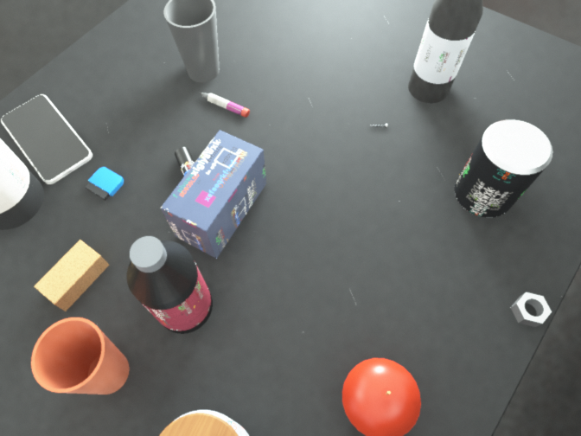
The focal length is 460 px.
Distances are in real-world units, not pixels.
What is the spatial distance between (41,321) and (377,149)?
48.7cm

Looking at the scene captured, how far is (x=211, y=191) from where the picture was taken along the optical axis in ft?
1.746

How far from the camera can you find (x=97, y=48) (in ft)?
2.465

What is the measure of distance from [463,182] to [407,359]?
22.6 centimetres

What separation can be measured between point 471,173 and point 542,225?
0.411 feet

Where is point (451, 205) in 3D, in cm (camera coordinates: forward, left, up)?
(61.3, -20.9, 1.6)

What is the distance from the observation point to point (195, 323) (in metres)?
0.520

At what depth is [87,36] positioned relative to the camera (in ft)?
2.506

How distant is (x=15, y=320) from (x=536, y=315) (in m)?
0.613

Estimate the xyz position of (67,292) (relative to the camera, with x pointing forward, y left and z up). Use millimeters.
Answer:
(531, 262, -88)

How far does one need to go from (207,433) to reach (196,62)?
19.72 inches

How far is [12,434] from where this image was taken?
19.14 inches

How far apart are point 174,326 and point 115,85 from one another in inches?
16.33

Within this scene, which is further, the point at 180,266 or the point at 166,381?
the point at 166,381

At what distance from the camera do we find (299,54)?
739 millimetres

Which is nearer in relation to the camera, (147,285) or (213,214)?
(147,285)

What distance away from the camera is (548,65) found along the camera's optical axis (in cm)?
72.4

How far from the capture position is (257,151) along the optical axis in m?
0.557

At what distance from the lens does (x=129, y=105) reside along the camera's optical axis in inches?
27.36

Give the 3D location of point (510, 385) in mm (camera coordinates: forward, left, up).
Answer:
(512, -237, -180)
